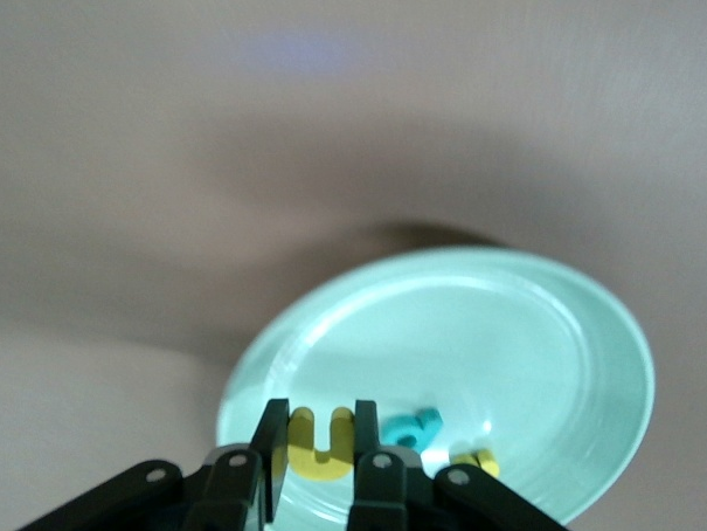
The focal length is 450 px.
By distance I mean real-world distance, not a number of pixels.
Euclidean the spot at pixel (123, 264)–the spot at pixel (600, 45): 20.2 cm
the spot at pixel (22, 487) depth from viewpoint: 23.8 cm
excess range of the spot at pixel (679, 418) relative to the spot at pixel (269, 64): 9.1 cm
est. distance the spot at pixel (679, 418) to the spot at pixel (432, 57): 23.6 cm
far object the spot at pixel (432, 57) vs the spot at pixel (123, 264): the spot at pixel (123, 264)
the spot at pixel (438, 68) depth from viewpoint: 16.1 cm
the spot at pixel (600, 45) z-depth: 16.1 cm
3D dist the spot at pixel (22, 487) to the spot at pixel (438, 68): 29.0 cm
